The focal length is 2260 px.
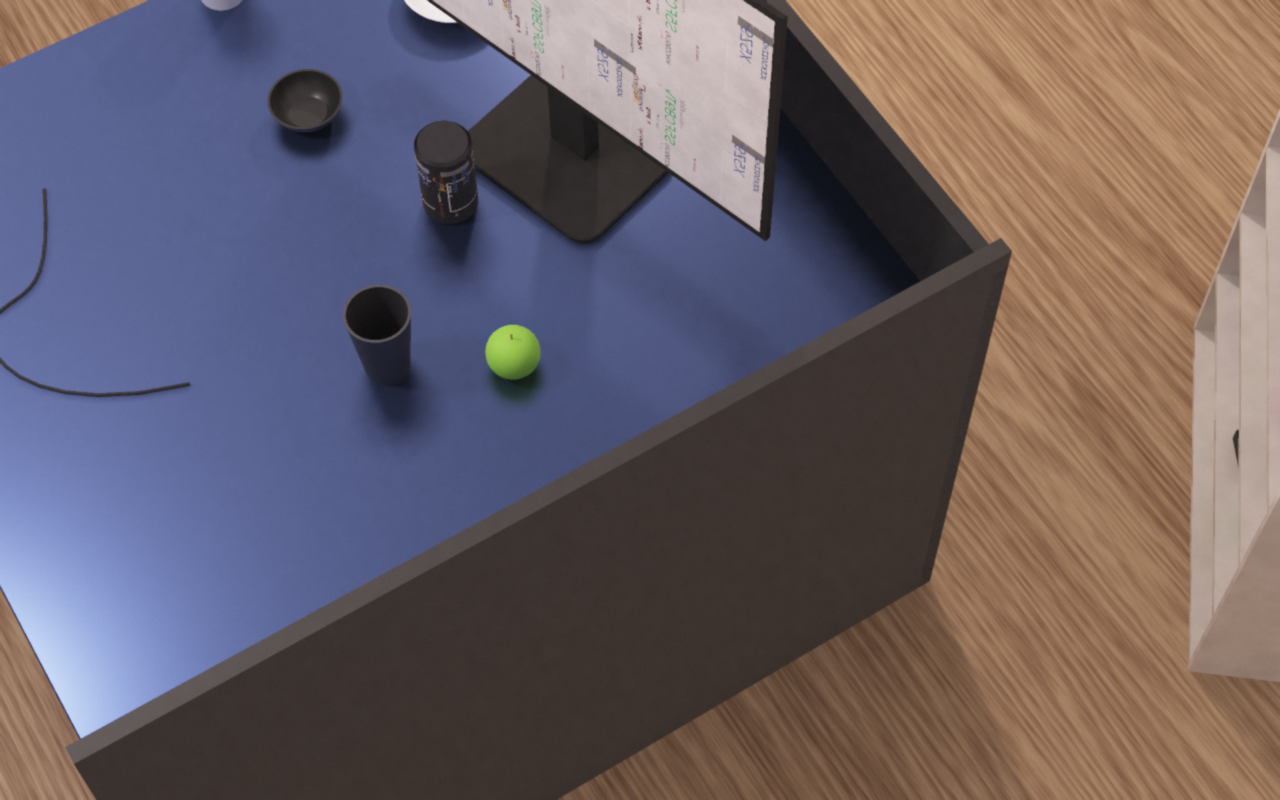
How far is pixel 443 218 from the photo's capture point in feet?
8.675

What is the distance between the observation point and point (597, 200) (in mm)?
2662

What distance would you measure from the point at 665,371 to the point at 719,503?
167mm

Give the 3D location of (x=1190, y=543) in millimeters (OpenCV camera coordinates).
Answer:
(770, 201, 3159)

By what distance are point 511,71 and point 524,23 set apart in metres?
0.240

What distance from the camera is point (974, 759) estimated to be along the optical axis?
118.31 inches

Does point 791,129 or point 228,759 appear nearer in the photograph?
point 228,759

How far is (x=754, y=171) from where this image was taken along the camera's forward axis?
240.2 centimetres

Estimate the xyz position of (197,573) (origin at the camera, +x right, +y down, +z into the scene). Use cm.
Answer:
(-47.8, 18.7, 243.6)

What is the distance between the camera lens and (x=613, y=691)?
9.128 feet

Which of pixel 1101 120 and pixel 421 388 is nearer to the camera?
pixel 421 388

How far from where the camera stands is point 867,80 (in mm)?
3565

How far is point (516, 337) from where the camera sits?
2515 mm

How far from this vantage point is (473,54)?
2783mm

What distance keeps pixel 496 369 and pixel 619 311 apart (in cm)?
17.0

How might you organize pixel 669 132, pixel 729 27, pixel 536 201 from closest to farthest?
pixel 729 27, pixel 669 132, pixel 536 201

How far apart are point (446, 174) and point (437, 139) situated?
0.042m
